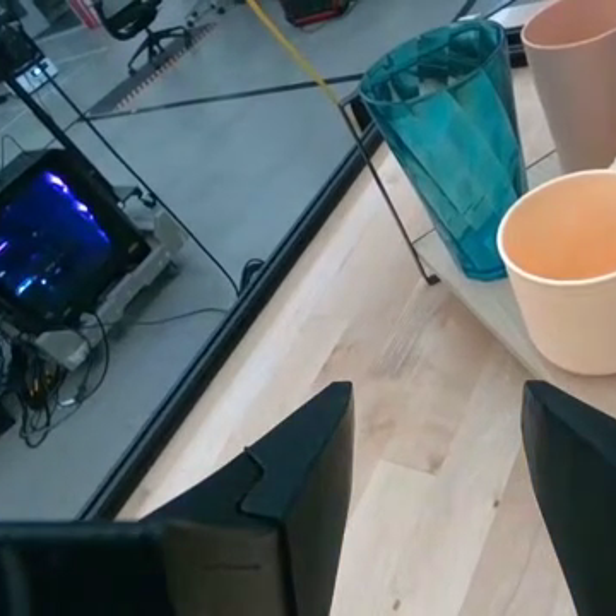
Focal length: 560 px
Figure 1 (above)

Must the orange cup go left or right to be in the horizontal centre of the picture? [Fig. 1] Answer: left
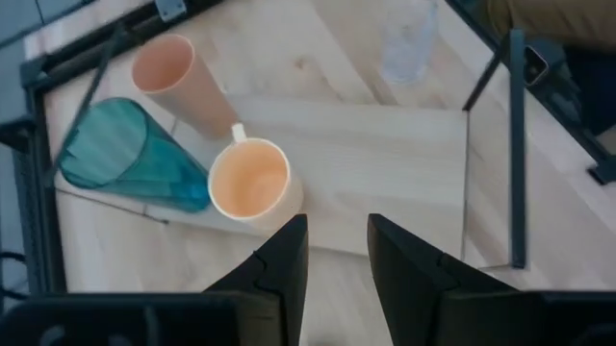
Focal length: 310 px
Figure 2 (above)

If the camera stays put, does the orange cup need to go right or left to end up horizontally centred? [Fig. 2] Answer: right
